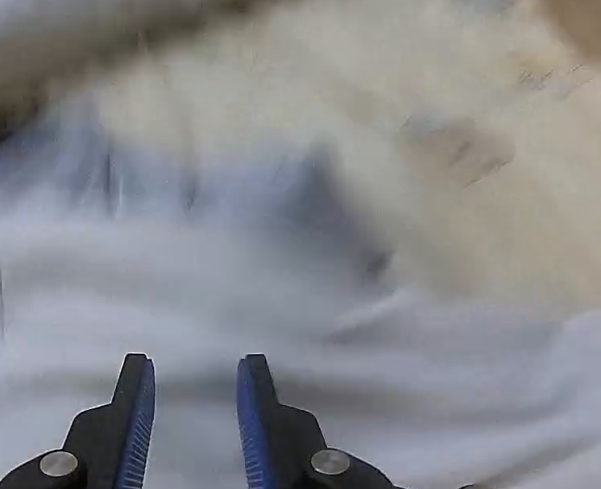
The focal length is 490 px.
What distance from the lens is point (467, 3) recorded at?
33.3cm

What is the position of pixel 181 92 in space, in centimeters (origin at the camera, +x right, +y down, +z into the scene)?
(-7.9, -10.5, 32.2)

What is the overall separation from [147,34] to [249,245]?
0.250 metres

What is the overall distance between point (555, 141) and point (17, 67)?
0.357m

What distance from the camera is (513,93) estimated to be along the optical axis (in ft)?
0.852

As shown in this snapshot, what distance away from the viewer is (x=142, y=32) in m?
0.337

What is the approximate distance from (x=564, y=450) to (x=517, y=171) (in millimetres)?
142

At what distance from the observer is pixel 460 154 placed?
246 mm

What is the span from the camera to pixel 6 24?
0.293 m

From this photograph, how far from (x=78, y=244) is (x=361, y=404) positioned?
0.123m

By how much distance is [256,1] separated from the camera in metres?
0.361

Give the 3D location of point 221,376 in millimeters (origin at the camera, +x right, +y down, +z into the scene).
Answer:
(-24, 42, 152)

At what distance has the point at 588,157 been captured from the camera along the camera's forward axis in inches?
8.42

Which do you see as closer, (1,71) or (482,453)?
(482,453)

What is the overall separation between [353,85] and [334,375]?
201 mm

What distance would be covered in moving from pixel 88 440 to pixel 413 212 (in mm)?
184

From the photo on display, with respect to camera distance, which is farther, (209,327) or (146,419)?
(209,327)

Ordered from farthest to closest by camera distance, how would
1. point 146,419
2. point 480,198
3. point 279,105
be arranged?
point 279,105
point 480,198
point 146,419

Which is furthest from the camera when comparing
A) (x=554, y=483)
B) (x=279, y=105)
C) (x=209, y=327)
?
(x=279, y=105)

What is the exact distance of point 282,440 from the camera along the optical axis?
8.3cm

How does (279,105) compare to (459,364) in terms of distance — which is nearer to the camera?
(459,364)

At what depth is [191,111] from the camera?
305mm

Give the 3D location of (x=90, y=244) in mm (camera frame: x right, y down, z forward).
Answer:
(-82, 0, 181)
